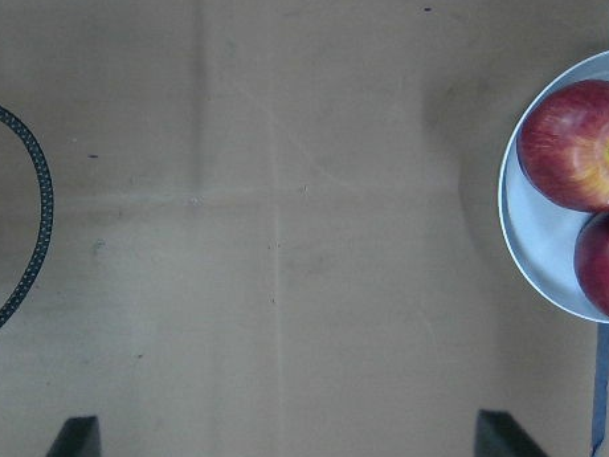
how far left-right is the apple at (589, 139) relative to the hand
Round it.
18 cm to the right
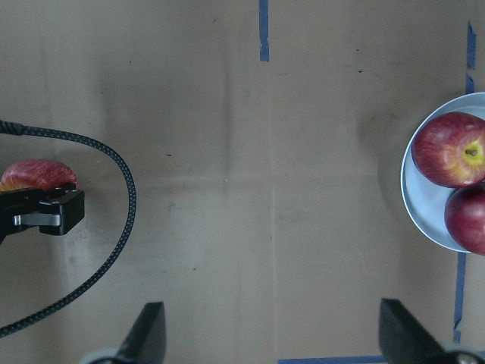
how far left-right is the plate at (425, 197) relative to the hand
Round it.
20 cm to the right
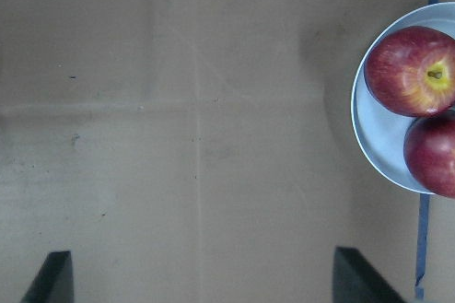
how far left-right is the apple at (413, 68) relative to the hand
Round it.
19 cm to the right
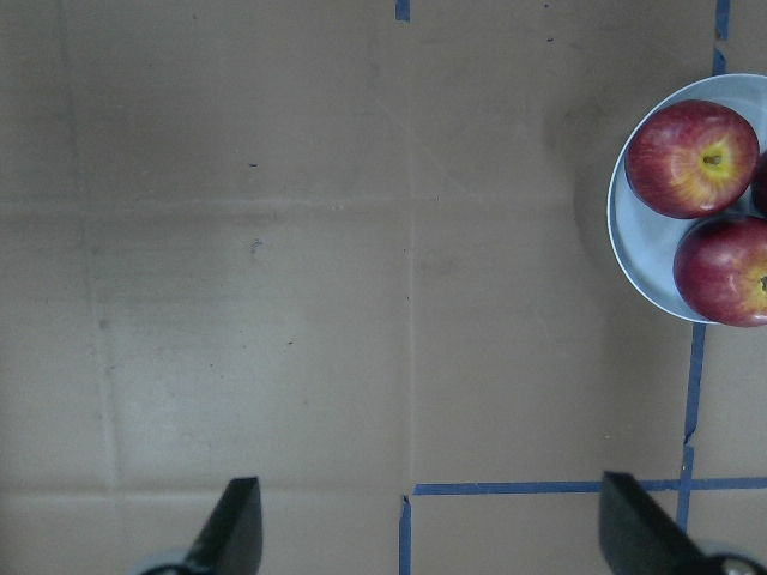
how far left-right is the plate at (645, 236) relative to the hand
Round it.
18 cm to the right
